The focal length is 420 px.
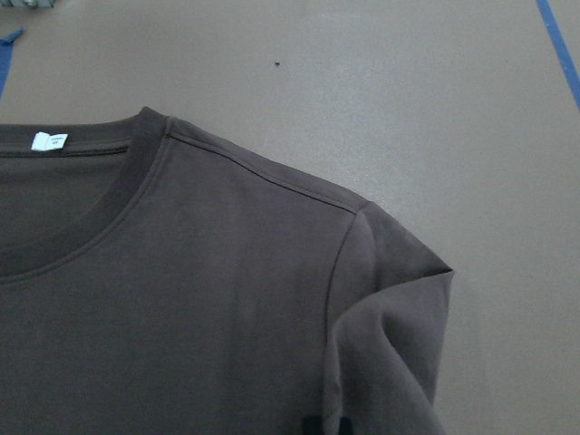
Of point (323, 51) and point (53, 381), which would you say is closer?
point (53, 381)

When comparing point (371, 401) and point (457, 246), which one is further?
point (457, 246)

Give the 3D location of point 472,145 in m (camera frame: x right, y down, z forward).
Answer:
(0.120, -0.047, 0.277)

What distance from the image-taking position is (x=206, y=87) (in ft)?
0.93

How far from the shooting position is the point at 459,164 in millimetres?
271

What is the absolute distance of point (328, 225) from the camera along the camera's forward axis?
0.807 feet

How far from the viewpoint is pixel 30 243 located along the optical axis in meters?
0.23

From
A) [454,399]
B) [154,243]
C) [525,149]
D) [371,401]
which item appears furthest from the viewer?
[525,149]

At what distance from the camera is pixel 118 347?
0.21 metres

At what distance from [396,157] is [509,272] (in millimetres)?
96

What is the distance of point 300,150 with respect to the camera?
0.27 metres

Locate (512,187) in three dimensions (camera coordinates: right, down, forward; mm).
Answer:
(140, -18, 266)

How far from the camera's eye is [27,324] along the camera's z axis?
0.707 feet

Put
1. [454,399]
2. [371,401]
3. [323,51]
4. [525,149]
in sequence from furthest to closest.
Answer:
[323,51] → [525,149] → [454,399] → [371,401]

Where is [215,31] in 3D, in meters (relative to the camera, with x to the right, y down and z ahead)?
(-0.055, -0.135, 0.306)

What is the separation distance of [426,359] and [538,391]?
0.07 m

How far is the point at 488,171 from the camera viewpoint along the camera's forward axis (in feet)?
0.89

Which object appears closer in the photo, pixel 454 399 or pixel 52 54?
pixel 454 399

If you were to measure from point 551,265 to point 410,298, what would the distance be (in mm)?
98

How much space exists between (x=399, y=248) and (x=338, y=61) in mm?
145

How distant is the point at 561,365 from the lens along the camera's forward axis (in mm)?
222

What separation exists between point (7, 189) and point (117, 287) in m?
0.09

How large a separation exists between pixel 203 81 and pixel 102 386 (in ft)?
0.65
